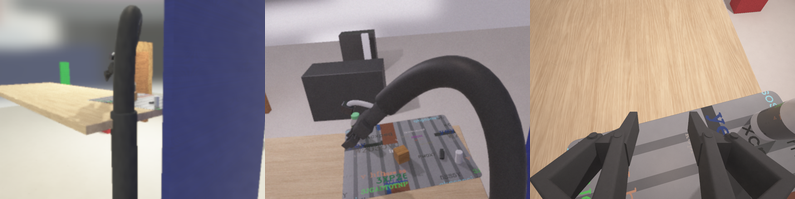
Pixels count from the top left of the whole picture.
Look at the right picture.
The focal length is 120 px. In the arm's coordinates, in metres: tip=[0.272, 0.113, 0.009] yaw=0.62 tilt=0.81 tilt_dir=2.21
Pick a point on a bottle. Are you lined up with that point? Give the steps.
Bottle: pixel (775, 122)
Spot straight below the gripper: (664, 133)
Offset right in the picture ≈ 0.136 m
Offset up in the picture ≈ 0.008 m
Picture right, in the arm's axes = (cos(yaw), sin(yaw)) = (cos(0.62), sin(0.62)) = (0.814, 0.581)
Picture up, in the arm's axes = (-sin(yaw), cos(yaw)) = (-0.581, 0.814)
Move = offset right · picture right + offset up · picture up = 0.136 · (0.814, 0.581) + 0.008 · (-0.581, 0.814) = (0.106, 0.086) m
Target = tip + move = (0.272, 0.113) + (0.106, 0.086) = (0.378, 0.199) m
Distance to move = √(0.106² + 0.086²) = 0.136 m
Lined up (within 0.02 m)? 0.136 ≥ 0.02, so no
